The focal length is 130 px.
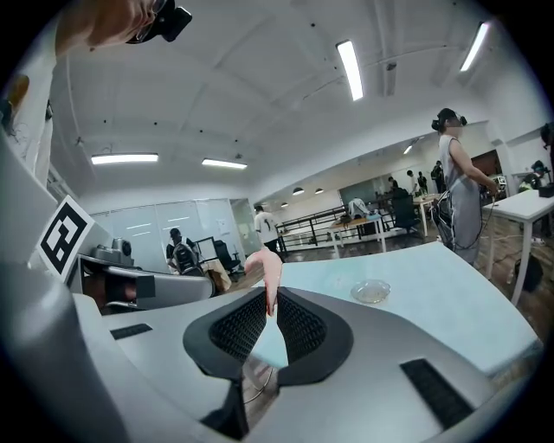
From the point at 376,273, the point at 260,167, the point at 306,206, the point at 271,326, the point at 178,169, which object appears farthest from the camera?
the point at 306,206

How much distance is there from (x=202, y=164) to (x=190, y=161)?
1.268 feet

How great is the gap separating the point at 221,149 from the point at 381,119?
4.014m

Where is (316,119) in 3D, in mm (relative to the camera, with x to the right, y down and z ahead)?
(1056, -2681, 2802)

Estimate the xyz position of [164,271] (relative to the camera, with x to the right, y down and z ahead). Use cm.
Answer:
(-243.0, 105.5, 228.7)

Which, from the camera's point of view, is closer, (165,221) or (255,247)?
(165,221)

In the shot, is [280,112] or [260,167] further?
[260,167]

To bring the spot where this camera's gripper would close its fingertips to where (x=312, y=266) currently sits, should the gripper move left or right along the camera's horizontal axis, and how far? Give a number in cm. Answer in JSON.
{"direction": "right", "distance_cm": 27.4}

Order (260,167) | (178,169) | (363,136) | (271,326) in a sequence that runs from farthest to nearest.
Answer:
(260,167)
(178,169)
(363,136)
(271,326)

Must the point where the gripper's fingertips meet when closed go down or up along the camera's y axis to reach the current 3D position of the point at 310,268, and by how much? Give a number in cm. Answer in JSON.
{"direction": "down", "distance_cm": 26.2}

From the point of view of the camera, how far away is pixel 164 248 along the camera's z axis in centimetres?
237.8

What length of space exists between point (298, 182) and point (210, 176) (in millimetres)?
2575

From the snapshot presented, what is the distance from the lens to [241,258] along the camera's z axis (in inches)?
151.11

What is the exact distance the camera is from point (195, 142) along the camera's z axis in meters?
2.534

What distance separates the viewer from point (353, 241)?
294.9 cm

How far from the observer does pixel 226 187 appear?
12.868ft

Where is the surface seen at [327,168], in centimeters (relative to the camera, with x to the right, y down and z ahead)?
(128.8, -136.2, 298.5)

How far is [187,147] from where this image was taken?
8.371 feet

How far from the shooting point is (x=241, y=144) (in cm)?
319.7

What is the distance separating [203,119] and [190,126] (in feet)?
1.080

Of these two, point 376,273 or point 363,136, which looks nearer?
point 376,273

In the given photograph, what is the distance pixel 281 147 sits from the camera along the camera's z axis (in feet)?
11.621

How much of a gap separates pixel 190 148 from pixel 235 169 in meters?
1.756

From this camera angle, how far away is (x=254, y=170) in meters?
4.328

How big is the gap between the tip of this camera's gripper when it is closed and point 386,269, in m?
0.709

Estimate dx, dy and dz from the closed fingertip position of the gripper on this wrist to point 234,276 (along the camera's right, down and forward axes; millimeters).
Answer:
(-1031, 1283, 2979)

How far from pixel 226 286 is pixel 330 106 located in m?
4.812
